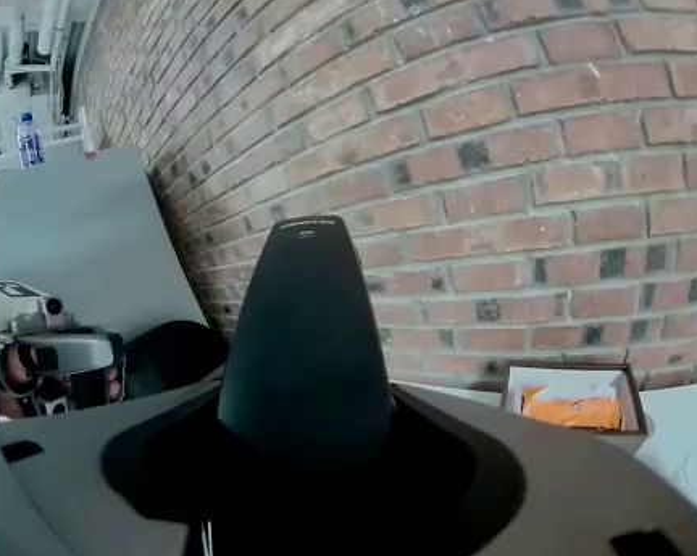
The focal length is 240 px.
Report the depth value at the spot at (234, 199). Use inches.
20.6in
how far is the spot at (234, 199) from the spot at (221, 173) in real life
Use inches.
2.9in
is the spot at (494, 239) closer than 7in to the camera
No
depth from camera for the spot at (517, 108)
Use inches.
9.7in
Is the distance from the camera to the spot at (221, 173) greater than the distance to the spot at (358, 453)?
Yes
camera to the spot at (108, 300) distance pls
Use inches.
17.5in
